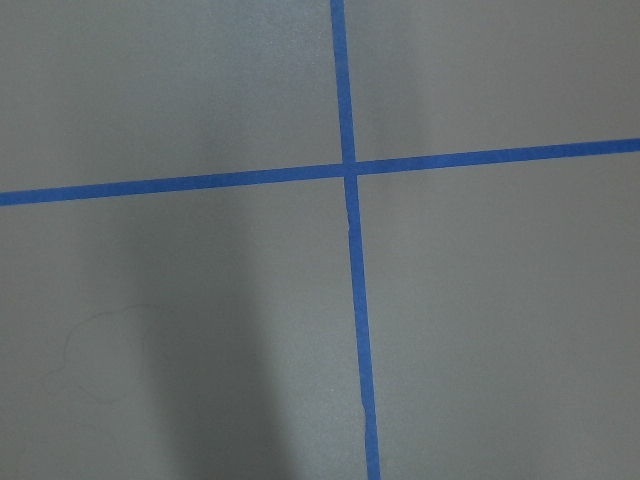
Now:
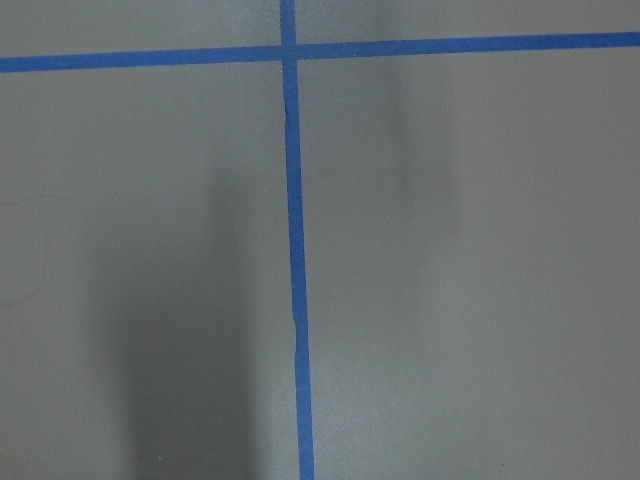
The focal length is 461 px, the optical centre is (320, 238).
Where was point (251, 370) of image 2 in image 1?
[326, 450]
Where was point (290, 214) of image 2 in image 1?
[355, 312]
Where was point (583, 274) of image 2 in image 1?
[615, 353]
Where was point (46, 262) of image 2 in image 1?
[142, 363]
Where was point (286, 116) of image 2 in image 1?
[349, 226]
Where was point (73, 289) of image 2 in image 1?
[167, 386]
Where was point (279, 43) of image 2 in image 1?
[341, 162]
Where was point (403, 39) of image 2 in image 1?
[450, 153]
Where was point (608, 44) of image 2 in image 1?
[632, 149]
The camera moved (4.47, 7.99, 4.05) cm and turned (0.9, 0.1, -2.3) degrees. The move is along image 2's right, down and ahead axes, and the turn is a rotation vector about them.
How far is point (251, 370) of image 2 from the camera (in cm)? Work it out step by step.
In image 1: (326, 450)
Lens distortion: small
Corrected for the turn = (326, 450) rotated by (-0.9, -0.1, 2.3) degrees = (317, 459)
Parallax in y = 459 - 370 = 89 px
Pixels from centre = 459 - 238 = 221 px
Depth = (focal length * move down - pixels from centre * move ahead) / parallax = (461 * 7.99 - 221 * 4.05) / 89 = (3683.39 - 895.05) / 89 = 2788.34 / 89 = 31.3 cm
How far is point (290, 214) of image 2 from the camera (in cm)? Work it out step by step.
In image 1: (355, 312)
Lens distortion: small
Corrected for the turn = (355, 312) rotated by (-0.9, -0.1, 2.3) degrees = (351, 321)
Parallax in y = 321 - 214 = 107 px
Pixels from centre = 321 - 238 = 83 px
Depth = (focal length * move down - pixels from centre * move ahead) / parallax = (461 * 7.99 - 83 * 4.05) / 107 = (3683.39 - 336.15) / 107 = 3347.24 / 107 = 31.3 cm
